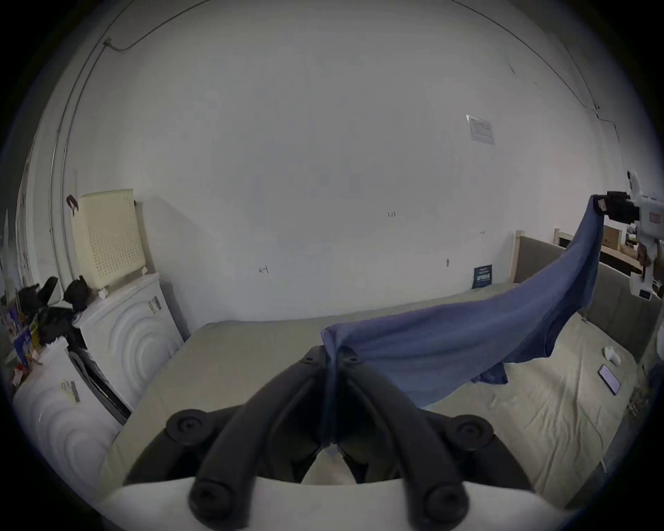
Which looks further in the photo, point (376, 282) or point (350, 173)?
point (376, 282)

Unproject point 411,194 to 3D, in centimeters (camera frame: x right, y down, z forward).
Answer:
(38.0, -34.3, 85.3)

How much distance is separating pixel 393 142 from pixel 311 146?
1.246 feet

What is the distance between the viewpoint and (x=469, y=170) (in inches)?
32.25

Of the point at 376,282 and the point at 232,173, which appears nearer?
the point at 232,173

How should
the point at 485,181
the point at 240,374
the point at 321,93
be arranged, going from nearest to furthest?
1. the point at 240,374
2. the point at 321,93
3. the point at 485,181

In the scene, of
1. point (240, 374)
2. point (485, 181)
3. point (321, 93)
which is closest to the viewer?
point (240, 374)

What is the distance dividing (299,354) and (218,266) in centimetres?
60.2

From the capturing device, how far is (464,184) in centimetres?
84.3

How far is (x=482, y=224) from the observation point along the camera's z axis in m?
0.916

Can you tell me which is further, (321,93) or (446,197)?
(446,197)

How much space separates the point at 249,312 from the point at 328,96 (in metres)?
1.153

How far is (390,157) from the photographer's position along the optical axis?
2.604 ft

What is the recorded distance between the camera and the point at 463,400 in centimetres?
38.6

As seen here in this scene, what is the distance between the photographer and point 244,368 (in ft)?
2.027

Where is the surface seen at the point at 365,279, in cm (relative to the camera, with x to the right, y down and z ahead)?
(16.3, 6.5, 95.6)

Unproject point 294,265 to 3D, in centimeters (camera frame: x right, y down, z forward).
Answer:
(-17.9, -0.5, 91.6)

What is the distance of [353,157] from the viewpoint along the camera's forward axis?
2.585ft

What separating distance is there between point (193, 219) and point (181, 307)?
21.62 inches

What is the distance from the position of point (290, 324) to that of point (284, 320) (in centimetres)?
6.3

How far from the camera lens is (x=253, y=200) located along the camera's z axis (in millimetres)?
814

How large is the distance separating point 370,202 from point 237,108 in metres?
0.805

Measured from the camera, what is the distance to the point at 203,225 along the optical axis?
0.828 metres
